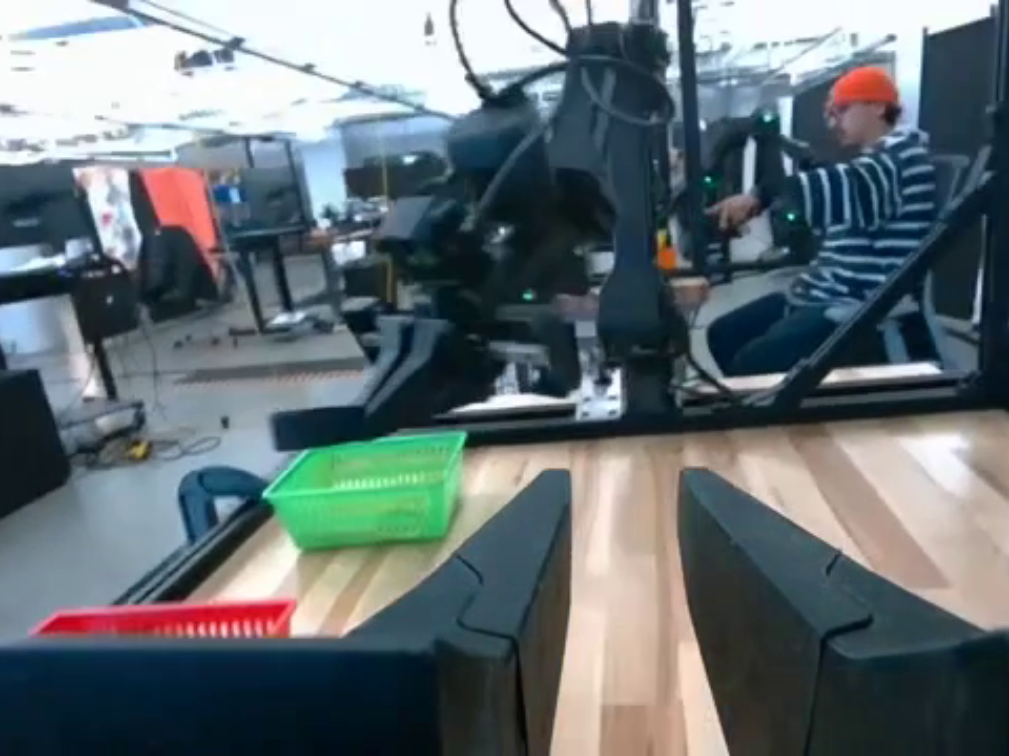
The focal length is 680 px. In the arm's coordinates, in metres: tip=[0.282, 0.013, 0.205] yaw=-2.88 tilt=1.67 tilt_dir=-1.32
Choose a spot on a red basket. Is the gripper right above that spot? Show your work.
Red basket: pixel (251, 618)
Where the gripper would land: below the image
Offset right in the image ≈ -0.215 m
Offset up in the image ≈ 0.244 m
Image right, in the arm's axes = (cos(yaw), sin(yaw)) = (cos(-2.88), sin(-2.88)) = (-0.966, -0.259)
Image up, in the arm's axes = (-sin(yaw), cos(yaw)) = (0.259, -0.966)
Move = offset right * image right + offset up * image up = -0.215 * (-0.966, -0.259) + 0.244 * (0.259, -0.966) = (0.271, -0.180) m
New position = tip + move = (0.282, 0.013) + (0.271, -0.180) = (0.553, -0.167) m
Distance to move = sqrt(0.271^2 + (-0.180)^2) = 0.325 m
Lined up (within 0.02 m)? 0.325 >= 0.02, so no
